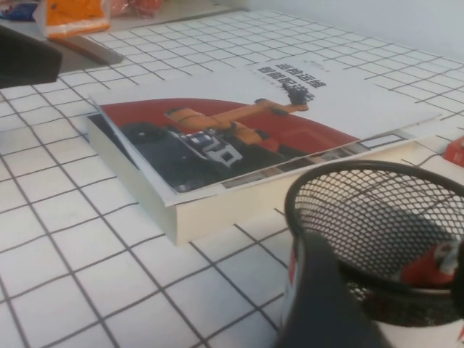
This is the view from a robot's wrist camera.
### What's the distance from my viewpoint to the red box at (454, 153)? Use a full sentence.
From where the picture was taken, the red box at (454, 153) is about 0.425 m away.

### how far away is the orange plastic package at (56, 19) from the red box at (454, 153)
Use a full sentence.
Between the red box at (454, 153) and the orange plastic package at (56, 19), the distance is 0.673 m.

